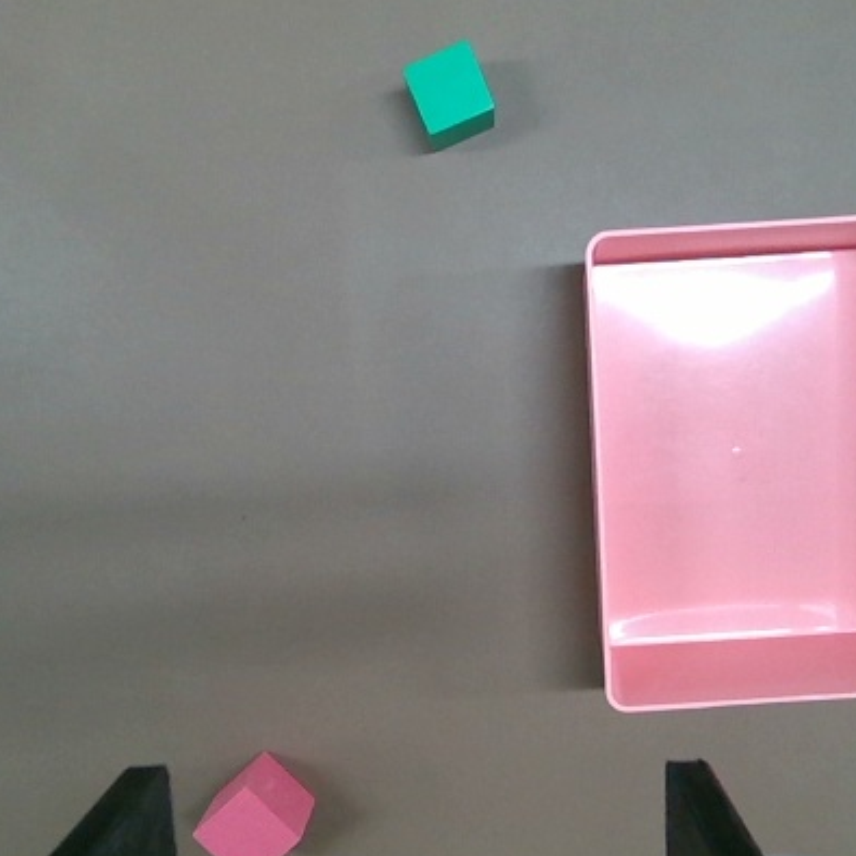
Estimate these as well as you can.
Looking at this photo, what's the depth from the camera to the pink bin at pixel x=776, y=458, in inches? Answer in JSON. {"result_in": 25.5}
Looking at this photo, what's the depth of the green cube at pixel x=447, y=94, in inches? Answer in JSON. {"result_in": 22.4}
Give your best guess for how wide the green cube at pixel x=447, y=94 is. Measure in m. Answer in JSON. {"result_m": 0.051}
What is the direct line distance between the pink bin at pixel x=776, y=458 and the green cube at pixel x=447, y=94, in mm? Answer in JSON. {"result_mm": 362}
